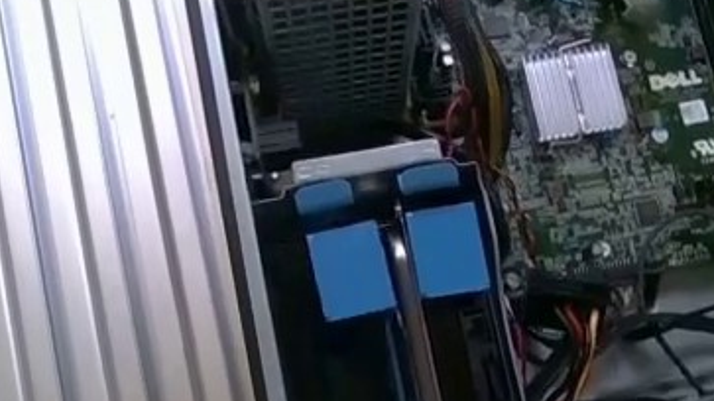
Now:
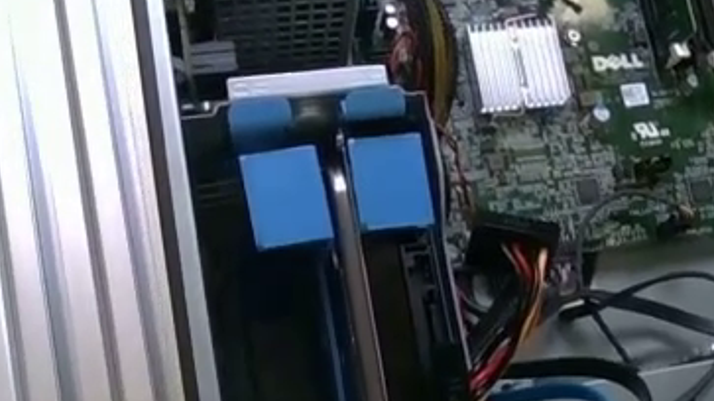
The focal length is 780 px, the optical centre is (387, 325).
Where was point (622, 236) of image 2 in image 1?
[684, 256]
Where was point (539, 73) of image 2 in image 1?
[596, 99]
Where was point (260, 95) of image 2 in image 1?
[323, 177]
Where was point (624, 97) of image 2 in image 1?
[683, 115]
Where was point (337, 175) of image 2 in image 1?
[397, 243]
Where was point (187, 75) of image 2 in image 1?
[255, 156]
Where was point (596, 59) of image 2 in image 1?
[654, 79]
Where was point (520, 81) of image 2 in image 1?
[576, 108]
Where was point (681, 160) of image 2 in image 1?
out of view
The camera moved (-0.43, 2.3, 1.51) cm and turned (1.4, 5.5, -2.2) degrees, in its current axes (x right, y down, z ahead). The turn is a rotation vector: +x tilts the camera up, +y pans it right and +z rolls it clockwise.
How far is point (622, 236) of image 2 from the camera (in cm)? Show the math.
Match in image 1: (684, 256)
Lens distortion: small
Corrected for the turn = (684, 256) rotated by (-1.4, -5.5, 2.2) degrees = (603, 287)
Shift in y = 287 - 236 = 51 px
Pixels from centre = 287 - 325 = -38 px
Depth = (focal length × move down - pixels from centre × move ahead) / shift = (780 × 2.3 - (-38) × 1.51) / 51 = (1794 - (-57.38)) / 51 = 1851.38 / 51 = 36.3 cm
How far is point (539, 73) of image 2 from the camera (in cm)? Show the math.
Match in image 1: (596, 99)
Lens distortion: small
Corrected for the turn = (596, 99) rotated by (-1.4, -5.5, 2.2) degrees = (524, 131)
Shift in y = 131 - 73 = 58 px
Pixels from centre = 131 - 325 = -194 px
Depth = (focal length × move down - pixels from centre × move ahead) / shift = (780 × 2.3 - (-194) × 1.51) / 58 = (1794 - (-292.94)) / 58 = 2086.94 / 58 = 36.0 cm
